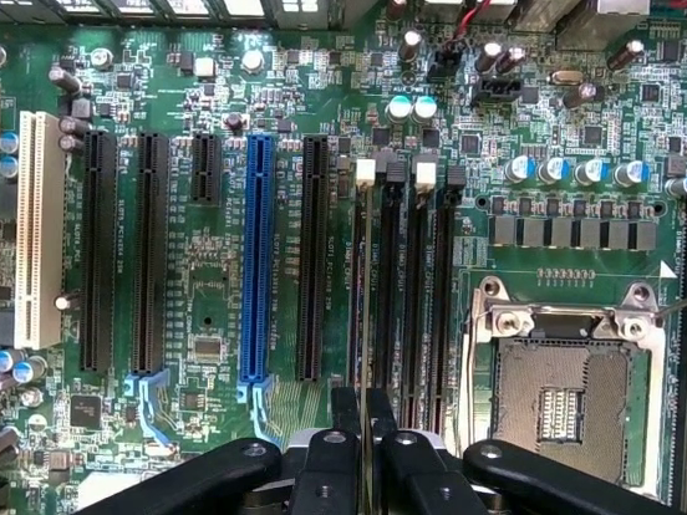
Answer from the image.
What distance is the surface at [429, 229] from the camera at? approximately 185 mm
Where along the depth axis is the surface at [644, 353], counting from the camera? approximately 189 mm
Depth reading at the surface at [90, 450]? approximately 186 mm
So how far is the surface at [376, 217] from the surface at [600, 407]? approximately 111 mm
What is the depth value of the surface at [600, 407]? approximately 187 mm
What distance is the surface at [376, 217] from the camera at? approximately 186 mm
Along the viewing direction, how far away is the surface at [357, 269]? approximately 186 mm
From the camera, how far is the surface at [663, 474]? approximately 189 mm
